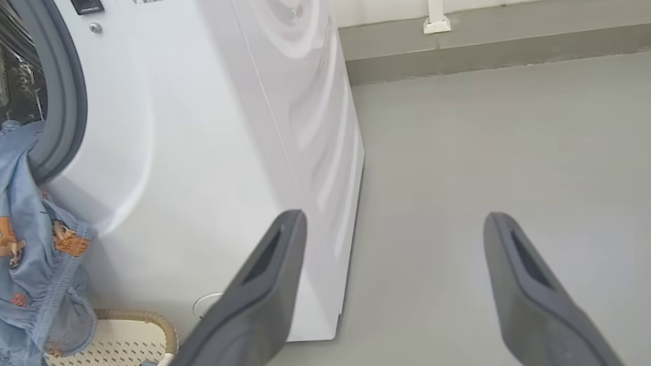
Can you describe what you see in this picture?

A light blue garment with orange-brown prints hangs out of the round opening of a white washing machine above a basket, with a bare grey floor to the right and two grey gripper fingers in the foreground.

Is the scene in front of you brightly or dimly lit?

Brightly lit

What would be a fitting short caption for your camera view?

Gripper beside a white front-loading washing machine

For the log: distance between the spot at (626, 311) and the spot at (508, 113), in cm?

51.9 cm.

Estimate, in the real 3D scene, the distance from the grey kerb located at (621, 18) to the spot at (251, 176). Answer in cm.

106.6 cm.

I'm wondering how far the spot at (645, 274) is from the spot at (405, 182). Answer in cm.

41.4 cm.

